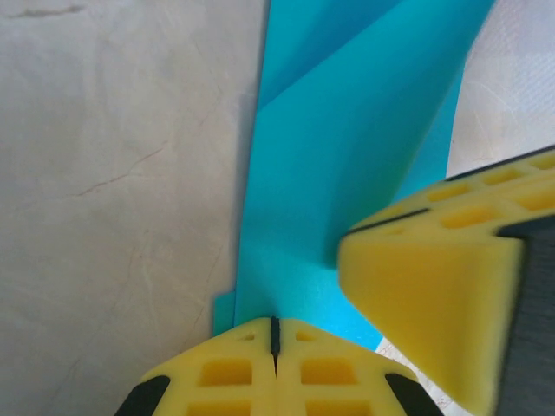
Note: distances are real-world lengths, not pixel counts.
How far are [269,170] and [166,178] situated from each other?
0.03 metres

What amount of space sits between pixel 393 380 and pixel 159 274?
0.05 meters

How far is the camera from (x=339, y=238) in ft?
0.33

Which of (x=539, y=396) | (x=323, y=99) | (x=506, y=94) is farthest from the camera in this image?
(x=506, y=94)

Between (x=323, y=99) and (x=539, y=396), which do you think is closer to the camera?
(x=539, y=396)

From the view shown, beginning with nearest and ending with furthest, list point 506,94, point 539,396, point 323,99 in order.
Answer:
point 539,396
point 323,99
point 506,94

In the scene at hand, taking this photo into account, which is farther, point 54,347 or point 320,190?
point 320,190

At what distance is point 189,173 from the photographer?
0.07 meters

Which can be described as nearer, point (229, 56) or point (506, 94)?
point (229, 56)

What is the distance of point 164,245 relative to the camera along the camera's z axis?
70mm

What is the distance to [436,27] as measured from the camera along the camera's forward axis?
0.352 feet

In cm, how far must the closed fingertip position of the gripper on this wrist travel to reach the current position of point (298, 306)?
1.1

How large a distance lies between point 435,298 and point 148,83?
0.07 m

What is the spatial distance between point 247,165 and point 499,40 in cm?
13.9

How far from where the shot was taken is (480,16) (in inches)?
5.04

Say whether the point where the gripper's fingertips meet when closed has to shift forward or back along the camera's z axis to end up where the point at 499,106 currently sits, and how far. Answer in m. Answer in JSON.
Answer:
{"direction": "forward", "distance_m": 0.067}

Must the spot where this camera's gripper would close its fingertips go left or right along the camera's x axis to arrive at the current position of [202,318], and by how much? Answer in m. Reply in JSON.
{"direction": "left", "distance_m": 0.017}

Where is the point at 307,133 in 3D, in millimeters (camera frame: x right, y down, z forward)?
(9, -19, 85)

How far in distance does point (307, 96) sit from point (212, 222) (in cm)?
3.8

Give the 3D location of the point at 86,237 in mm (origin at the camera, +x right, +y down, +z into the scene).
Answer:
(-33, 5, 61)

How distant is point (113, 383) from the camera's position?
6.9 cm

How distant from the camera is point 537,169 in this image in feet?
0.25

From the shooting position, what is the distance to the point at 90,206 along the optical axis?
60mm

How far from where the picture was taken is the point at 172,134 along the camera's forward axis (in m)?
0.07

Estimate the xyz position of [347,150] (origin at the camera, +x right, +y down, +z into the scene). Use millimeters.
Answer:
(21, -16, 94)

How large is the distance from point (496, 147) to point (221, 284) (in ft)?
0.52

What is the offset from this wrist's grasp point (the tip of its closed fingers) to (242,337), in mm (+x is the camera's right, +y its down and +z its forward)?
(-8, -6, -15)
